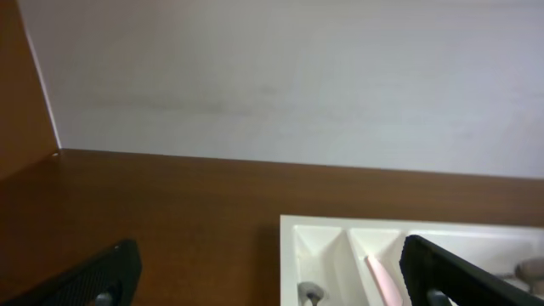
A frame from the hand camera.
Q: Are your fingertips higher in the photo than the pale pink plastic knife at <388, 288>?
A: Yes.
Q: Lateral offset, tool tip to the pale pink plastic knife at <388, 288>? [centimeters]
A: 14.7 centimeters right.
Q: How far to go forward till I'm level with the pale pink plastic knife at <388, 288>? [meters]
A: Approximately 0.167 meters.
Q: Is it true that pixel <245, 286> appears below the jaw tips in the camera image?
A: Yes.
